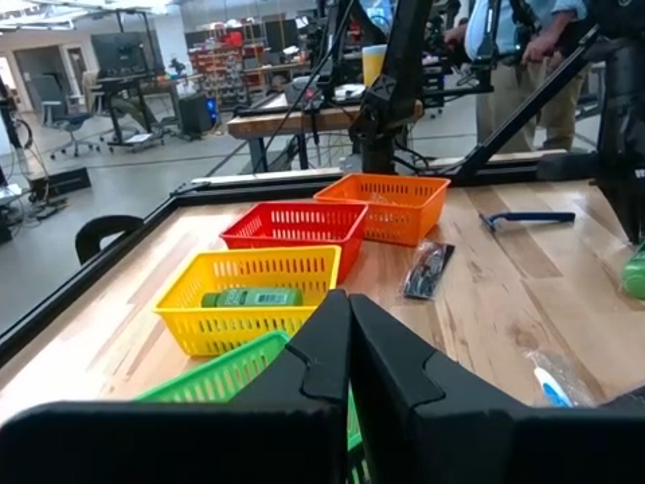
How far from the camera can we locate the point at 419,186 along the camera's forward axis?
2.276 feet

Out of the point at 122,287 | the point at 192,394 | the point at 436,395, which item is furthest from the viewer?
the point at 122,287

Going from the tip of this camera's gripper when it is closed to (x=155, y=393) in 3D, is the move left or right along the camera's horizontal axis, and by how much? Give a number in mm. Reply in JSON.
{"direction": "left", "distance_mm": 121}

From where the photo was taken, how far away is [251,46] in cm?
418.0

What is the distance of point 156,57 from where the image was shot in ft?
14.15

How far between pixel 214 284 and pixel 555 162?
0.42 m

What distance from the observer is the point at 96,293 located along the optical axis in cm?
57.9

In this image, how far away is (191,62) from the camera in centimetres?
433.0

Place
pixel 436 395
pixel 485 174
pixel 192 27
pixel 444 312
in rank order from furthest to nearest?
1. pixel 192 27
2. pixel 485 174
3. pixel 444 312
4. pixel 436 395

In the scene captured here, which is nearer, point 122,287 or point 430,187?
point 122,287

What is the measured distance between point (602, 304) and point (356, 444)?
0.32 meters

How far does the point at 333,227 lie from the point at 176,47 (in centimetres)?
439.7

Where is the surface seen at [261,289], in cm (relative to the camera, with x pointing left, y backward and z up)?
(6.7, -47.2, -5.2)

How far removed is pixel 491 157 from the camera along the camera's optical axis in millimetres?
782

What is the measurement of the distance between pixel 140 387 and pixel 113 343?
96 mm

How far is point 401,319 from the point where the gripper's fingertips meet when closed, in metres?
0.35

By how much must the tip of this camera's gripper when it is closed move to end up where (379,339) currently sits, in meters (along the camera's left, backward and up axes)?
(-0.004, 0.030, 0.002)

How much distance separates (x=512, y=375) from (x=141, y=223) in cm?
63.1

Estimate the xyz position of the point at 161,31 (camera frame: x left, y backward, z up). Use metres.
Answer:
(1.596, -4.255, 2.085)

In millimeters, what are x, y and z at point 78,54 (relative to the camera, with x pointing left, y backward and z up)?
(2426, -4224, 1862)

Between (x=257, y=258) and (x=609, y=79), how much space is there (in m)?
0.43

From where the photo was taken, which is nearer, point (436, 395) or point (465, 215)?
point (436, 395)

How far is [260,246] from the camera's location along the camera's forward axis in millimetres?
548

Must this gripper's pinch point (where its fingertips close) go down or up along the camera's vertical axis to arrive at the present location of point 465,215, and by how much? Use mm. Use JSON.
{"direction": "up", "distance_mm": 61}

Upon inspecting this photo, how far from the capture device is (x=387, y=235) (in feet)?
2.03

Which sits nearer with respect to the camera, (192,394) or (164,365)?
(192,394)

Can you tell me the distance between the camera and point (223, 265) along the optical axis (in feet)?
1.66
